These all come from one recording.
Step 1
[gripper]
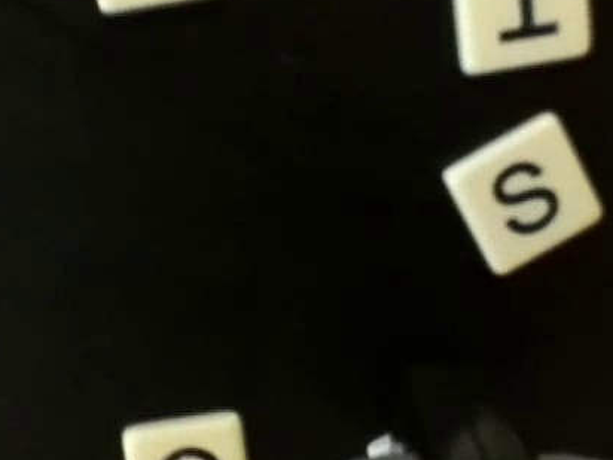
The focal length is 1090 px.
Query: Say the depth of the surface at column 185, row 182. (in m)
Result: approx. 0.165 m
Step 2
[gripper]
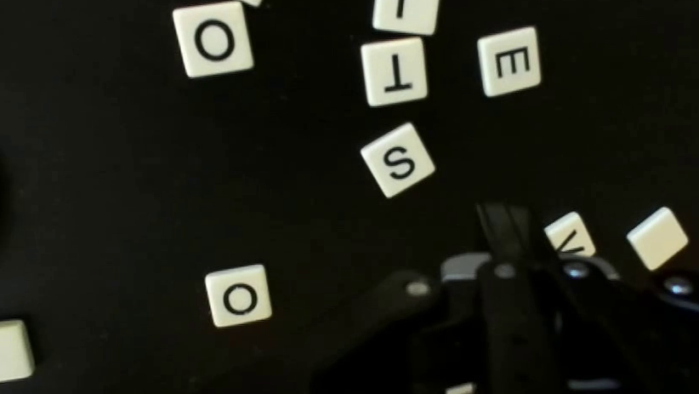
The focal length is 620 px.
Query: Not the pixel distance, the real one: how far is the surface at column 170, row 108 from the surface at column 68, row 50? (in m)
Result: approx. 0.030 m
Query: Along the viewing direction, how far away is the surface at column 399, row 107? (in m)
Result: approx. 0.197 m
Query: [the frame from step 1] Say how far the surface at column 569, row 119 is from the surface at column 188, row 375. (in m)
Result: approx. 0.071 m
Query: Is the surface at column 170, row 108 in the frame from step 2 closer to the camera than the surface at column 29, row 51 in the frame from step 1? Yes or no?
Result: no
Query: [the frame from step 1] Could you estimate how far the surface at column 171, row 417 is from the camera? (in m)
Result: approx. 0.173 m
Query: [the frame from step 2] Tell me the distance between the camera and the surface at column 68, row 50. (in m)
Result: approx. 0.176 m
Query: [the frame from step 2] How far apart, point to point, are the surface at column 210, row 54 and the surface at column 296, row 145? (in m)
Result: approx. 0.037 m
